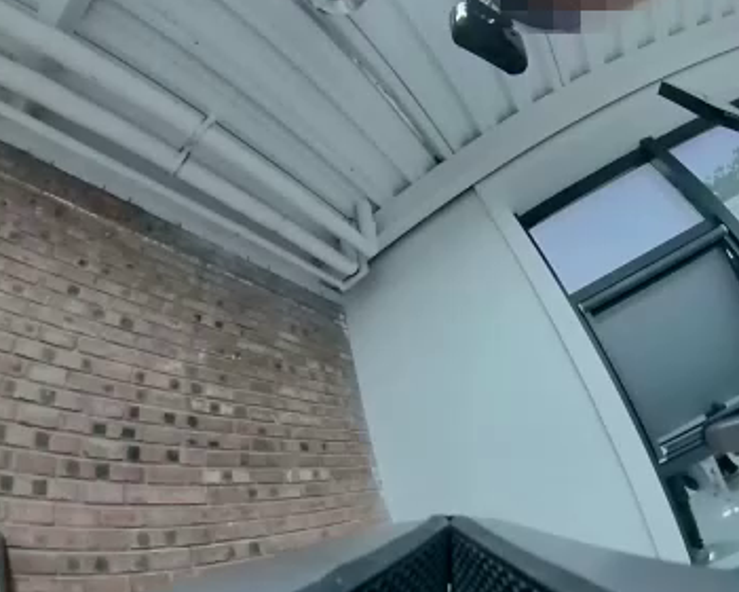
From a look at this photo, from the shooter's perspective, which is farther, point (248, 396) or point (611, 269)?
point (611, 269)

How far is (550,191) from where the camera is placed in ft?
5.713

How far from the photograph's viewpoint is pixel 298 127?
1601 millimetres

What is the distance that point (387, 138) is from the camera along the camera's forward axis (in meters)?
1.724

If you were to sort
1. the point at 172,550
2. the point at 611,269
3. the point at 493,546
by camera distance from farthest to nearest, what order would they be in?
the point at 611,269 > the point at 172,550 > the point at 493,546

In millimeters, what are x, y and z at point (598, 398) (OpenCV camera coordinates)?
(818, 349, 918)

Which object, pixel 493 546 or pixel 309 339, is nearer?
pixel 493 546

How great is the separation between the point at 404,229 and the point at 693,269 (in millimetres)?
1601

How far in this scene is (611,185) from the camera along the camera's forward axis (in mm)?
1556

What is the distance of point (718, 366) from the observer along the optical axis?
89.0 cm

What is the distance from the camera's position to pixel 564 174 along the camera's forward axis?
165.4 centimetres

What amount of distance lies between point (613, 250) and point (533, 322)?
72.8cm

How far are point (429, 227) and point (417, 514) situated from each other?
5.095ft

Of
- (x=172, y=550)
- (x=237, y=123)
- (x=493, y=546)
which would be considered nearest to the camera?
(x=493, y=546)

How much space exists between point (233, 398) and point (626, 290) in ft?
5.930

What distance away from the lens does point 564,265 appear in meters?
1.569

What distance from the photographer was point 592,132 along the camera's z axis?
1.442 metres

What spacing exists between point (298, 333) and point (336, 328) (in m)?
0.322

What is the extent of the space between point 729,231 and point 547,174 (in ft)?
3.349

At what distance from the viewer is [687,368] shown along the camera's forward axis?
98.6 centimetres

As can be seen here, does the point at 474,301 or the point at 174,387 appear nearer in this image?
the point at 174,387

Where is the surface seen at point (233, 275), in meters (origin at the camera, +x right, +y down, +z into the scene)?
(-0.648, -0.107, 1.545)

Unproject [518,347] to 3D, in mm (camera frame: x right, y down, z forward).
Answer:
(618, 205, 1225)
